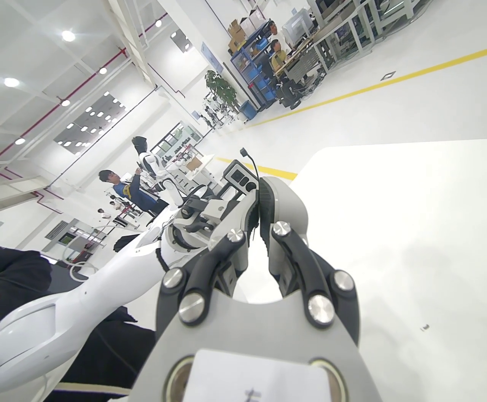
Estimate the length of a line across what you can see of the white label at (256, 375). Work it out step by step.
Real size: about 3.6 cm
Opposite edges: (190, 375), (327, 375)
Size in the image = 327 - 190 = 137 px
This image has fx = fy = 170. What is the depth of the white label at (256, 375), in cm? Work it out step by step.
Depth = focal length * real size / size in the image = 170 * 3.6 / 137 = 4.5 cm
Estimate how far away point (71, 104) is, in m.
4.813
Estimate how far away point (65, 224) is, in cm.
484.0
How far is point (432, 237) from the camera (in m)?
0.300
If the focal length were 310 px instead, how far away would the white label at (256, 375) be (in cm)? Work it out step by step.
Depth = focal length * real size / size in the image = 310 * 3.6 / 137 = 8.1 cm
